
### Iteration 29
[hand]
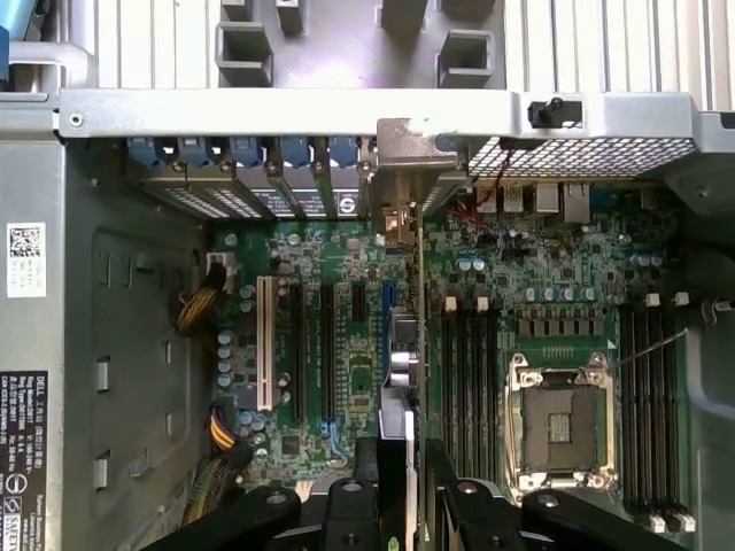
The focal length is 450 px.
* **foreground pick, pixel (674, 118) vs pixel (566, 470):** pixel (674, 118)

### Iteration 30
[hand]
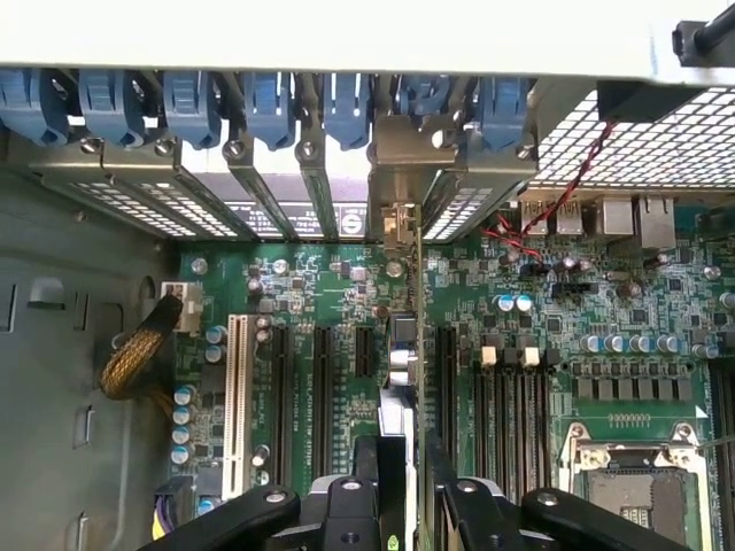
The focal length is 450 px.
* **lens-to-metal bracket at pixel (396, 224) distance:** 182 mm
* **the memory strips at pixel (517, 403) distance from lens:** 227 mm
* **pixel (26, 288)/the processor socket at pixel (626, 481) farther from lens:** the processor socket at pixel (626, 481)

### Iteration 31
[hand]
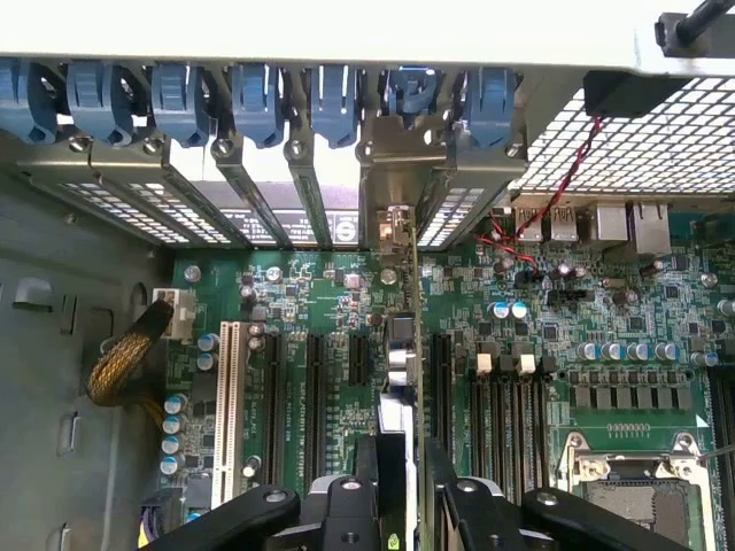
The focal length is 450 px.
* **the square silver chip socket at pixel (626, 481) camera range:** 219 mm
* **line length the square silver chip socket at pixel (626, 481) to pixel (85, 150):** 264 mm

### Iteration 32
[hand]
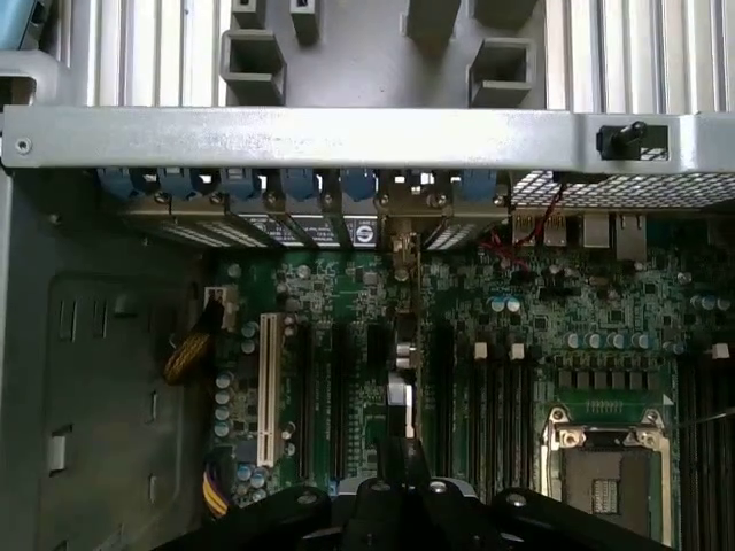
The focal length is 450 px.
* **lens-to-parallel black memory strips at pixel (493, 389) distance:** 266 mm
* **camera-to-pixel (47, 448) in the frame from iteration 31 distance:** 150 mm
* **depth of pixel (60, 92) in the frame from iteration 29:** 153 mm
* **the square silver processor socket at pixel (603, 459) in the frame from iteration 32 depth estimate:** 262 mm
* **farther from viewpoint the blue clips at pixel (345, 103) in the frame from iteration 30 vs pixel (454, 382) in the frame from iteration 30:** pixel (454, 382) in the frame from iteration 30
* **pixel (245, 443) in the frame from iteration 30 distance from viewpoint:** 217 mm
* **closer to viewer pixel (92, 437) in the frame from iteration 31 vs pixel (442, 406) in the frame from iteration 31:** pixel (92, 437) in the frame from iteration 31
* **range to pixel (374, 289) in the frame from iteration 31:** 234 mm
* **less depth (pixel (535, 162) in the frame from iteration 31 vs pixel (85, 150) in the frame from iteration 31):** pixel (85, 150) in the frame from iteration 31
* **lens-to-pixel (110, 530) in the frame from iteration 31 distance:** 186 mm
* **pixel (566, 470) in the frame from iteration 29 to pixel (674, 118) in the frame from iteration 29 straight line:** 236 mm
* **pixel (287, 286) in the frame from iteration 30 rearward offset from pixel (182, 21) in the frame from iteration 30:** 149 mm
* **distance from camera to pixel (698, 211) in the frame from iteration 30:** 235 mm
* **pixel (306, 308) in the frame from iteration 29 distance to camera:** 304 mm
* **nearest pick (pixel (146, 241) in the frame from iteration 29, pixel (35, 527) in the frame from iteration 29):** pixel (35, 527) in the frame from iteration 29
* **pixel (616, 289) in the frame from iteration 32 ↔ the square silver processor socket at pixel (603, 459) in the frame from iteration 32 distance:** 100 mm
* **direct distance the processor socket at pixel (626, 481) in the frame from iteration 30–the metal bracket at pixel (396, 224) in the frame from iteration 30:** 176 mm
